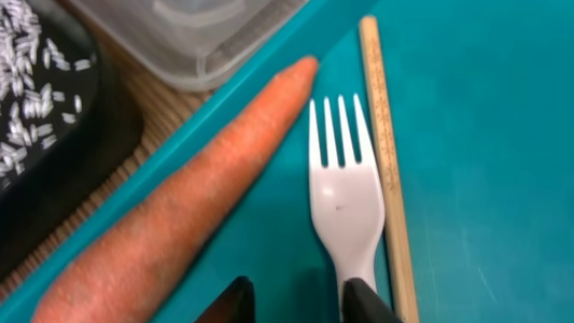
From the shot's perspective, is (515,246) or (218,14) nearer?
(515,246)

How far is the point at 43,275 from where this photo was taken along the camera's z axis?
0.376 feet

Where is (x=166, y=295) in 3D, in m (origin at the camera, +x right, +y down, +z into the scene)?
(-0.038, 0.043, 0.111)

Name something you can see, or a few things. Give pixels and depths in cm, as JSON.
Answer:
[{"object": "chopstick", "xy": [387, 158], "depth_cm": 12.5}, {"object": "teal tray", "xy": [516, 137], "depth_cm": 12.9}]

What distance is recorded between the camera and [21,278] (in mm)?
131

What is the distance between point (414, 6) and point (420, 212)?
3.44 inches

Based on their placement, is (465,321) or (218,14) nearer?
(465,321)

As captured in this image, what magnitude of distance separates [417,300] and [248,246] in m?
0.061

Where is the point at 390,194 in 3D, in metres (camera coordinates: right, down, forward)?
(0.036, 0.012, 0.121)

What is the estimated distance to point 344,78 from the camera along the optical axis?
5.51 inches

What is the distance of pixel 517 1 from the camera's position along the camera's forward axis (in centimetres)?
14.5

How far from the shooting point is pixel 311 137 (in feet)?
0.433

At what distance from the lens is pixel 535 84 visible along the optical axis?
13.5 cm

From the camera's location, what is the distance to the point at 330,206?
12.2 centimetres

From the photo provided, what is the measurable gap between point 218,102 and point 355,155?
0.178 feet

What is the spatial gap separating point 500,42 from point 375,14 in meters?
0.052

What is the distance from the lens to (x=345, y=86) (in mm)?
139

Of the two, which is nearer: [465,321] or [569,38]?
[465,321]
